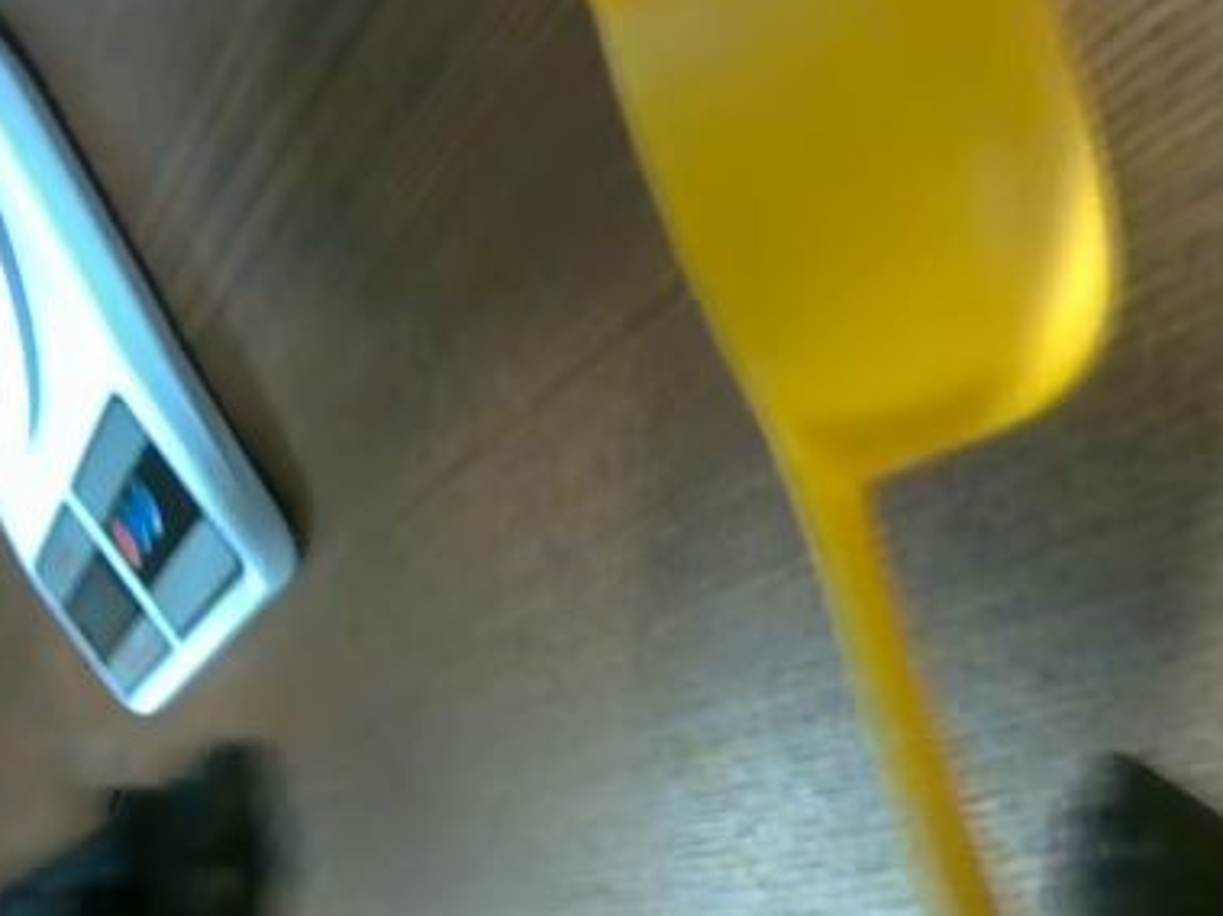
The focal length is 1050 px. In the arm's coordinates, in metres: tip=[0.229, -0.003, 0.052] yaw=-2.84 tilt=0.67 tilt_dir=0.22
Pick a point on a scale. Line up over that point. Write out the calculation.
Scale: pixel (108, 466)
Where the gripper would land: (987, 536)
Offset right in the image ≈ -0.237 m
Offset up in the image ≈ -0.049 m, ignoring height (the point only appears above the landing spot because of the viewpoint)
Image right, in the arm's axes = (cos(yaw), sin(yaw)) = (cos(-2.84), sin(-2.84)) = (-0.955, -0.297)
Image up, in the arm's axes = (-sin(yaw), cos(yaw)) = (0.297, -0.955)
Move = offset right × image right + offset up × image up = -0.237 × (-0.955, -0.297) + (-0.049) × (0.297, -0.955) = (0.212, 0.117) m
Target = tip + move = (0.229, -0.003) + (0.212, 0.117) = (0.441, 0.114) m
Distance to move = √(0.212² + 0.117²) = 0.242 m
Lined up already (within 0.02 m)? 0.242 ≥ 0.02, so no
